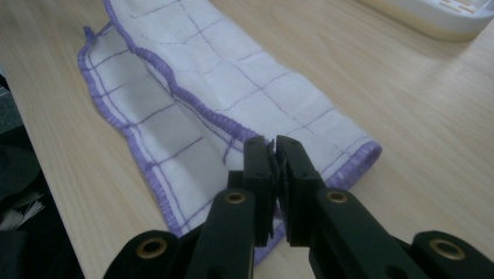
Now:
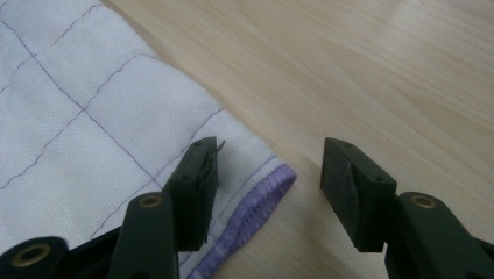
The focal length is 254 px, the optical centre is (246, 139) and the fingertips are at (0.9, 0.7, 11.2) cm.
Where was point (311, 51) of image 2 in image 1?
[382, 91]
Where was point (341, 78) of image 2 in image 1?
[402, 110]
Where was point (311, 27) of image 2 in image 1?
[383, 76]
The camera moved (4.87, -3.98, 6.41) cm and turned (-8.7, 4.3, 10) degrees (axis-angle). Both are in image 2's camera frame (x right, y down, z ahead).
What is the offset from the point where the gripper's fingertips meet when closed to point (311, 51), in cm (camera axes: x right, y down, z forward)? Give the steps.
In image 1: (382, 91)
Lens distortion: small
Corrected for the turn = (382, 91) rotated by (8.7, -4.3, -10) degrees = (350, 30)
Disparity in x = 350 − 311 = 39 px
Pixels from centre = 350 − 246 = 104 px
Depth = (focal length × move right − pixels from centre × move ahead) / disparity = (254 × 4.87 − 104 × 6.41) / 39 = (1236.98 − 666.64) / 39 = 570.34 / 39 = 14.6 cm
Right of the camera = (x − centre x) × depth / focal length = (311 − 246) × 14.6 / 254 = 3.7 cm
Down from the camera = (y − centre y) × depth / focal length = (51 − 139) × 14.6 / 254 = -5.1 cm
Offset = (right, down, depth) − fingertips = (3.7, -5.1, 14.6) − (0.9, 0.7, 11.2) = (2.8, -5.8, 3.4) cm
Would closing now pinch that exact spot? no
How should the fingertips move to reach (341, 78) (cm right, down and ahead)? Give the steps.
In image 1: (402, 110)
Lens distortion: small
Corrected for the turn = (402, 110) rotated by (8.7, -4.3, -10) degrees = (371, 47)
Disparity in y = 47 − 78 = -31 px
Pixels from centre = 47 − 139 = -92 px
Depth = (focal length × move down − pixels from centre × move ahead) / disparity = (254 × (-3.98) − (-92) × 6.41) / (-31) = (-1010.92 − (-589.72)) / (-31) = -421.2 / (-31) = 13.6 cm
Right of the camera = (x − centre x) × depth / focal length = (341 − 246) × 13.6 / 254 = 5.1 cm
Down from the camera = (y − centre y) × depth / focal length = (78 − 139) × 13.6 / 254 = -3.3 cm
Offset = (right, down, depth) − fingertips = (5.1, -3.3, 13.6) − (0.9, 0.7, 11.2) = (4.2, -4.0, 2.4) cm
Would closing now pinch that exact spot? no
